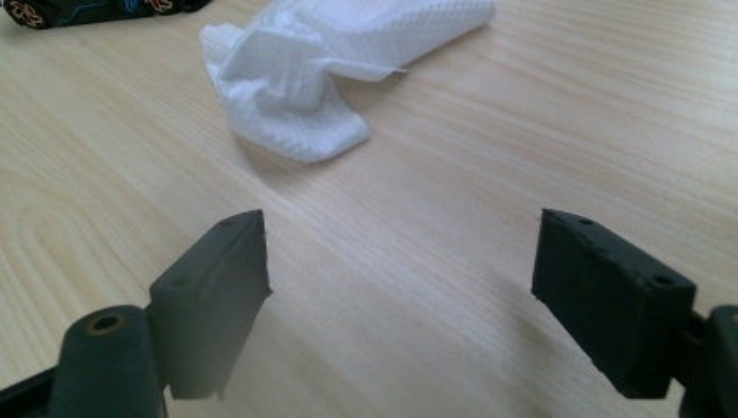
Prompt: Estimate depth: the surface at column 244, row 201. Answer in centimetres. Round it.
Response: Roughly 15 centimeters.

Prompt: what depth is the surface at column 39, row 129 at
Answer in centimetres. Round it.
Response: The camera is 19 centimeters from the surface at column 39, row 129.

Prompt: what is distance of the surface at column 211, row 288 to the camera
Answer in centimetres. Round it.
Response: Roughly 7 centimeters.

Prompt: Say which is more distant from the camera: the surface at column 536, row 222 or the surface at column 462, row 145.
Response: The surface at column 462, row 145 lies farther out.

